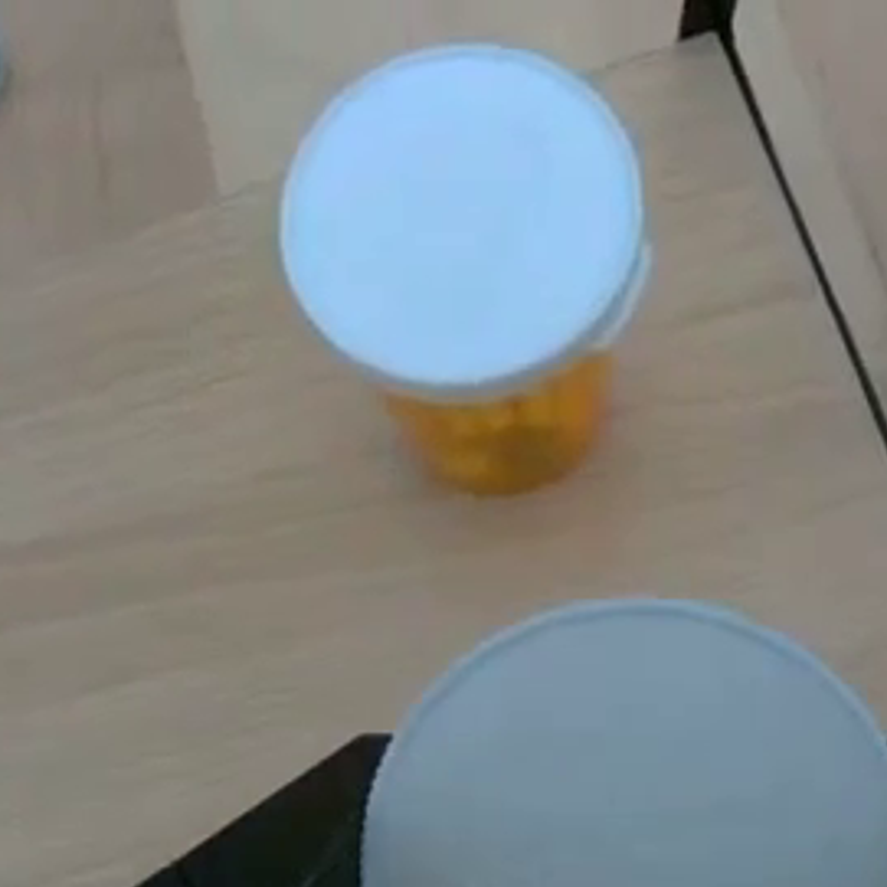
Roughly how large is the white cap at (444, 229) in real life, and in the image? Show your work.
Real size ≈ 4.5 cm
Opposite edges: (299, 302), (627, 138)
Size in pixels = √((627 − 299)² + (302 − 138)²) = 367 px
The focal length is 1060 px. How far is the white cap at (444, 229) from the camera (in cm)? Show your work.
Depth = focal length × real size ÷ size in pixels = 1060 × 4.5 ÷ 367 = 13.0 cm
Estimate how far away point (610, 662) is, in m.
0.090
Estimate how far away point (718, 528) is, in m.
0.188
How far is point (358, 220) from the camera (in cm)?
13.1
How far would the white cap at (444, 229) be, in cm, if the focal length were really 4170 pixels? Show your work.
Depth = focal length × real size ÷ size in pixels = 4170 × 4.5 ÷ 367 = 51.1 cm
